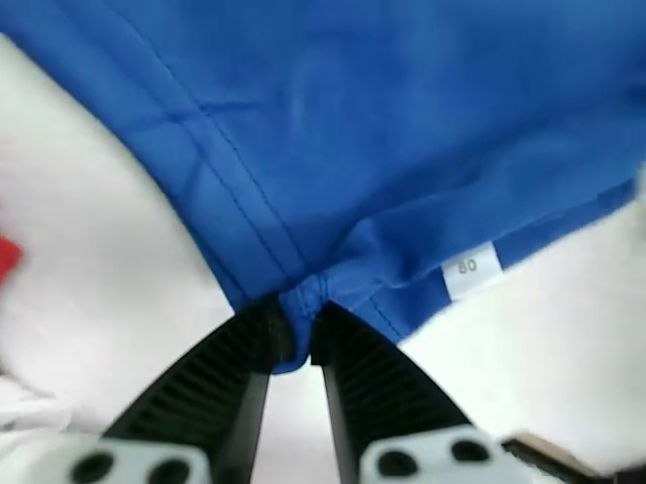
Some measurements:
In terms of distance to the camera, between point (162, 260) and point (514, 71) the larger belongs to point (162, 260).
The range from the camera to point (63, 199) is 13.6 centimetres.
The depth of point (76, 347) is 16.2 centimetres.
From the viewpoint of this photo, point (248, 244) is 13.8 centimetres away.
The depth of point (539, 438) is 19.4 centimetres.
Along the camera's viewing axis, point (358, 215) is 13.7 centimetres out.
